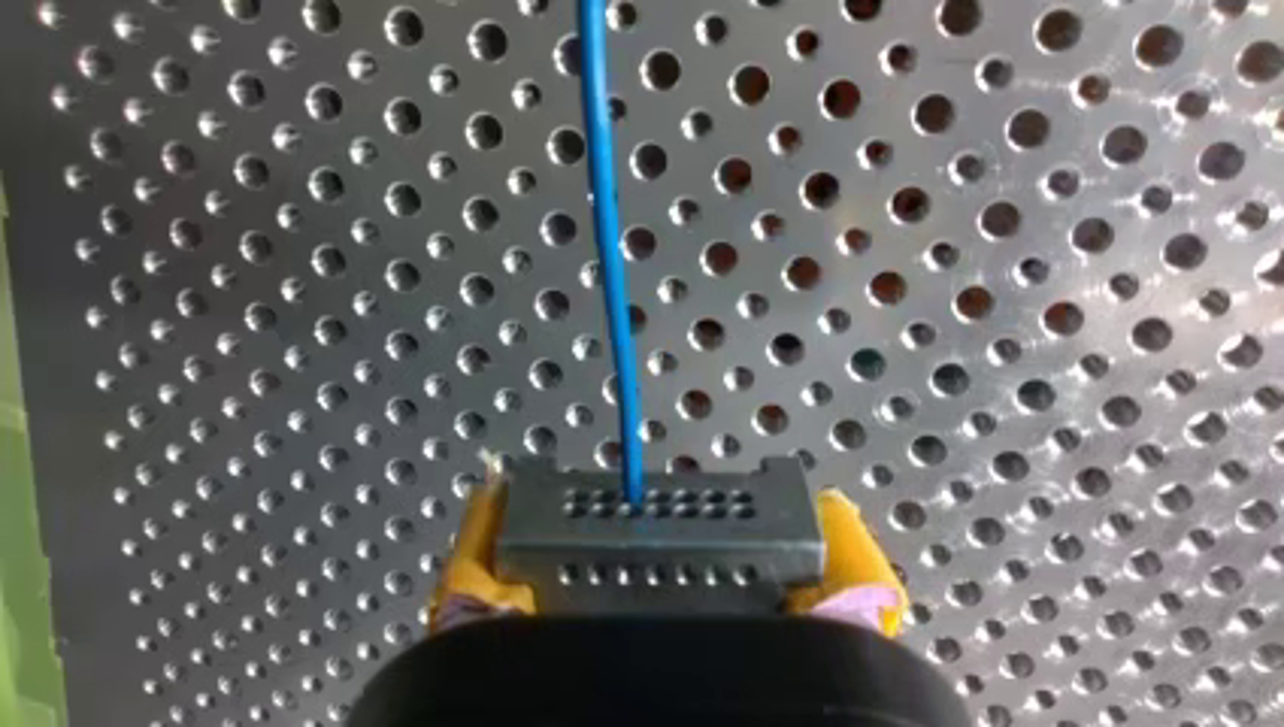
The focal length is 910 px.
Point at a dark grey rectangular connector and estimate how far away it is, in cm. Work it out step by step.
Pixel: (707, 552)
Opposite edges: (500, 538), (818, 534)
Apparent span = sqrt((818 - 500)^2 + (538 - 534)^2) = 318 px
True span ≈ 3.9 cm
Depth = focal length * true span / apparent span = 910 * 3.9 / 318 = 11.2 cm
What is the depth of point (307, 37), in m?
0.214
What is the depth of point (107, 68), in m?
0.227
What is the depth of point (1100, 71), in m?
0.189
